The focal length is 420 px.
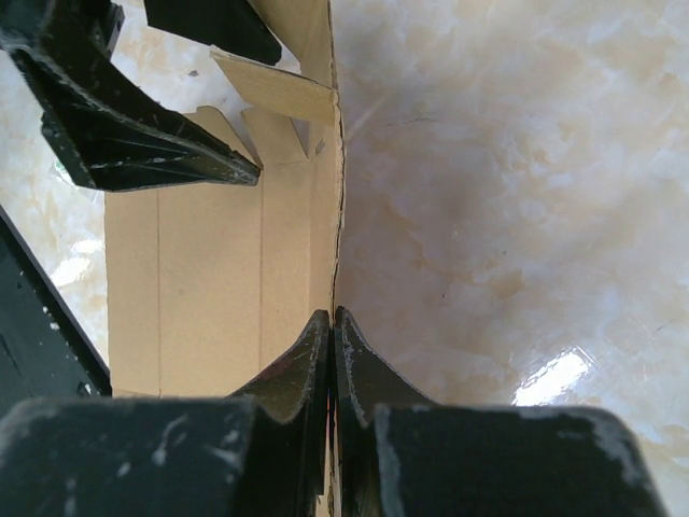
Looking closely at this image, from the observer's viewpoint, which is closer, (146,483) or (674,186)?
(146,483)

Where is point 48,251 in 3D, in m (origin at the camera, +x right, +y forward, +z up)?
(-0.265, 0.375, 0.009)

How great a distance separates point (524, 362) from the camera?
24.2 cm

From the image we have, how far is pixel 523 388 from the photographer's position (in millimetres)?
242

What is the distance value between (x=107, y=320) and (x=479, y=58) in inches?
13.50

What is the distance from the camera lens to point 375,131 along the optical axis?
0.890ft

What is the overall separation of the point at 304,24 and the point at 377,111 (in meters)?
0.080

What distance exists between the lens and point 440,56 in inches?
10.11

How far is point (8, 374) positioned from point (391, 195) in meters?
0.387

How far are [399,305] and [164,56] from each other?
0.873 feet

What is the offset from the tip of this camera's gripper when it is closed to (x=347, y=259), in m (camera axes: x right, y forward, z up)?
(0.006, 0.129, 0.022)

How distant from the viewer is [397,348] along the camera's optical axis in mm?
267

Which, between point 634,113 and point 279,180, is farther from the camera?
point 279,180

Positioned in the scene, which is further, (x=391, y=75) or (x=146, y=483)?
(x=391, y=75)

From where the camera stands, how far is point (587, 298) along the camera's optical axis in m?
0.231

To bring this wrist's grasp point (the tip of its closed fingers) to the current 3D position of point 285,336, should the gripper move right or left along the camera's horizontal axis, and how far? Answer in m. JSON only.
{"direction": "left", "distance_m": 0.036}

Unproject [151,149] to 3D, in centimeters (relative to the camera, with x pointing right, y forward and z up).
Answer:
(-9.1, 19.7, 5.3)

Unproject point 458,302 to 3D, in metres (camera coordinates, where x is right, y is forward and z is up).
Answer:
(0.069, 0.255, -0.024)

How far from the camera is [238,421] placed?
0.107 ft

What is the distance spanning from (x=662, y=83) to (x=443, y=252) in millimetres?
143

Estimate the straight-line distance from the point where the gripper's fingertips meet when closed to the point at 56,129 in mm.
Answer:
130

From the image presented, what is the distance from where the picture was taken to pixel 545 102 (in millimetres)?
237

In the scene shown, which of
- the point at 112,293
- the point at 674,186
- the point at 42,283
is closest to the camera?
the point at 674,186

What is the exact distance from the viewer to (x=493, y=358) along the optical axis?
248 millimetres

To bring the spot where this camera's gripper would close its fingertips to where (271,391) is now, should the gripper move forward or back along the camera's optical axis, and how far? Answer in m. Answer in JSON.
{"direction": "back", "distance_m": 0.069}

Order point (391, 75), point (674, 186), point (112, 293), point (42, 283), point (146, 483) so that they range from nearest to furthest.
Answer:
point (146, 483)
point (674, 186)
point (391, 75)
point (112, 293)
point (42, 283)

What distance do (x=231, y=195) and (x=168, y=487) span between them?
28.5 cm
